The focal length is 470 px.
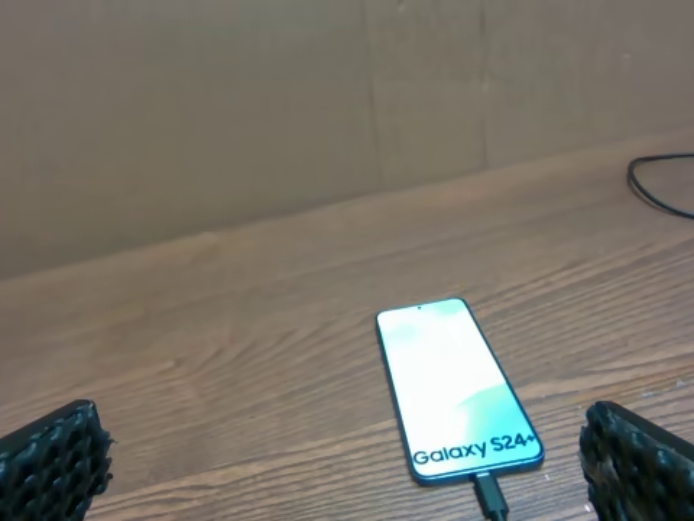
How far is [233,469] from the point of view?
293mm

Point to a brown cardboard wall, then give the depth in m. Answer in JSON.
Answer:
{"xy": [302, 102], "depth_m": 0.576}

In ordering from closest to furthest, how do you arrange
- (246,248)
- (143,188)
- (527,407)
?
(527,407) → (246,248) → (143,188)

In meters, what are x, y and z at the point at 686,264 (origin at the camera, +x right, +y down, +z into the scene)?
(0.286, 0.003, 0.404)

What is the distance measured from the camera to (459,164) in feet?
2.132

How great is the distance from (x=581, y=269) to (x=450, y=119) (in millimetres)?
286

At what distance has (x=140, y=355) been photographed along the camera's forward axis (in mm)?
408

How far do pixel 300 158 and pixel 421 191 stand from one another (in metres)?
0.164

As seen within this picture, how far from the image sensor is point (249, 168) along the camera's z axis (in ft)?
1.983

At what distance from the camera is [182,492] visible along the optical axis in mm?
284

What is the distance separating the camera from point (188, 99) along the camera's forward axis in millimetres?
555

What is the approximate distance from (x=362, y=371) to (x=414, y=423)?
68 millimetres

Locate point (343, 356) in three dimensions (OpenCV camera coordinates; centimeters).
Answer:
(-0.3, 7.5, 36.9)

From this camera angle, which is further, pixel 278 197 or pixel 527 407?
pixel 278 197

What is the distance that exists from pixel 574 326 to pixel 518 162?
35.1 cm

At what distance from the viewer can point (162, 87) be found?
1.786 ft

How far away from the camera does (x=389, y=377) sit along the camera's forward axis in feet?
1.101

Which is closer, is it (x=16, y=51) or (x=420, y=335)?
(x=420, y=335)
